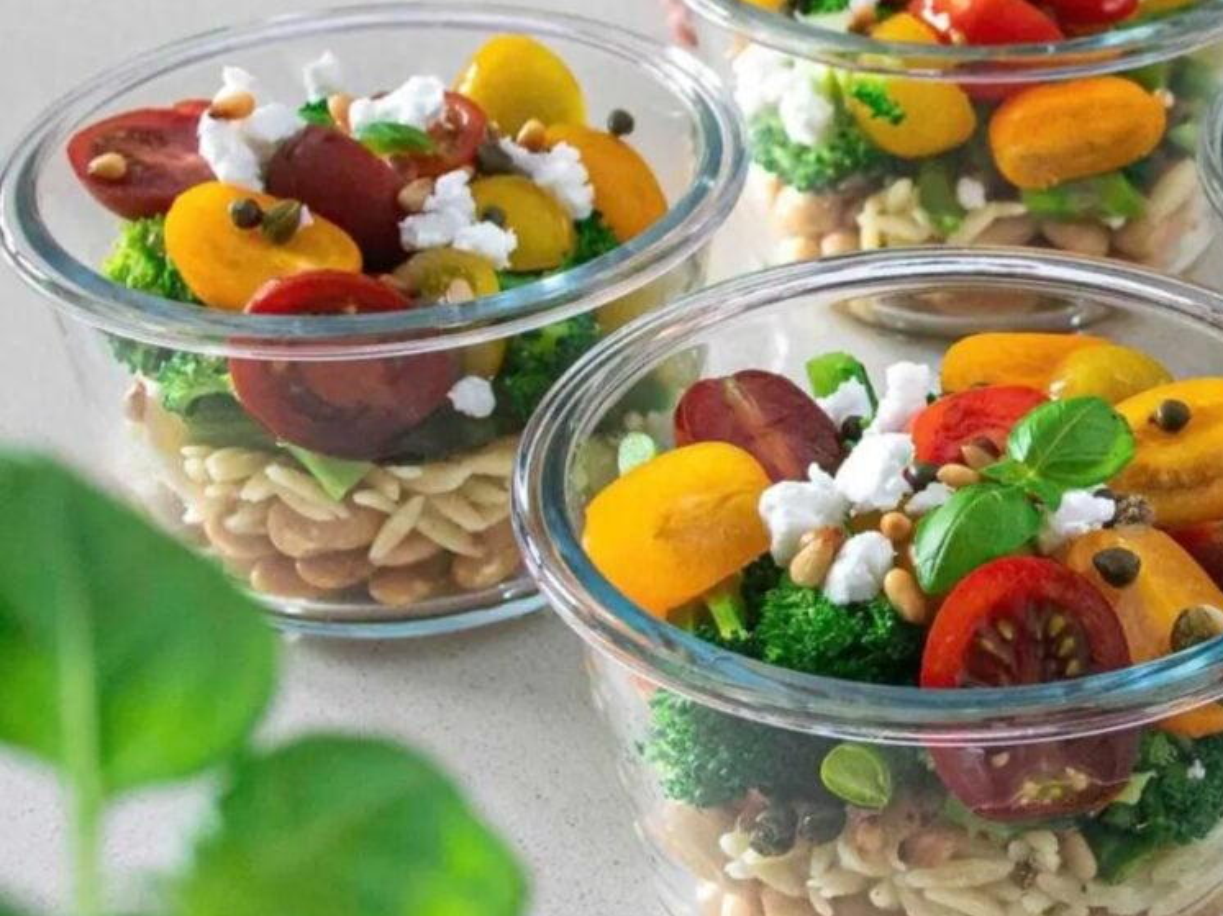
Q1. Which one is farther, camera-wise: the clear glass bowl rim seen at column 938, row 705 or the yellow cherry tomato seen at column 245, row 249?
A1. yellow cherry tomato

Q2. Which of these two is further from the camera: the point at column 95, row 172, the halved cherry tomato seen at column 1023, row 652?
A2. point at column 95, row 172

Q3. Could you estimate how far the point at column 289, row 397 is from the camera? Report lengths in millimeters. Leave out the unit.
A3. 700

Q4. What's the range from the camera to the point at column 572, row 731? Report lengths in millimeters. Leave out the unit.
A4. 717

Q5. What's the spatial distance between the halved cherry tomato seen at column 1023, row 652 and the yellow cherry tomato seen at column 245, row 249? Report lengths in millimeters. Leave out the unit.
A5. 195

Q6. What's the distance from my viewpoint to the point at column 363, row 498? Report lengths in millimeters. Leave out the unit.
A6. 711

Q7. Distance from the clear glass bowl rim seen at column 938, row 705 to the point at column 363, row 498? Report lengths in millimeters. Leave out the unit.
A7. 167

